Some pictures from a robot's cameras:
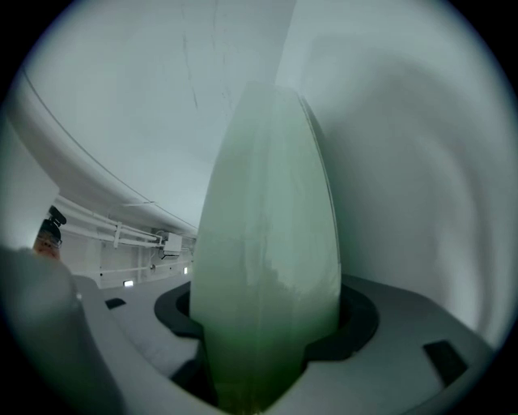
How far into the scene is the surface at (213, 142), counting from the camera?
approx. 66 cm
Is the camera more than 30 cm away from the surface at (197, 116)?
yep
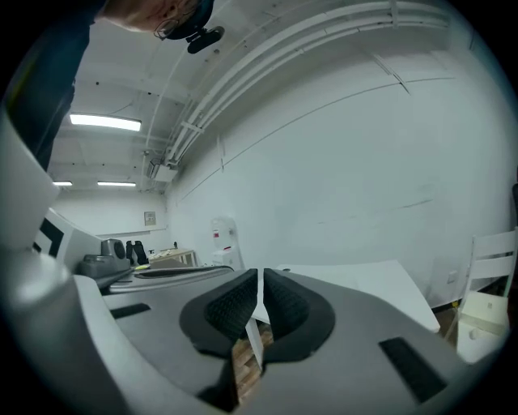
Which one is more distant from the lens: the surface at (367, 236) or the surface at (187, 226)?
the surface at (187, 226)
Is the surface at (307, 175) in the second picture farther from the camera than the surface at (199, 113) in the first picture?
yep
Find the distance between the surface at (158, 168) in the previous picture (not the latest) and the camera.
approx. 85 cm
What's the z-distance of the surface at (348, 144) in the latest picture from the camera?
approx. 80 cm
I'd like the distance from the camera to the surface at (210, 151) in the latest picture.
approx. 200 cm
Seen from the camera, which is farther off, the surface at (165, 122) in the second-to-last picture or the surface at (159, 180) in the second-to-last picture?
the surface at (159, 180) in the second-to-last picture
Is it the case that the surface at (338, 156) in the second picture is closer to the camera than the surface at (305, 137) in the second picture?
yep
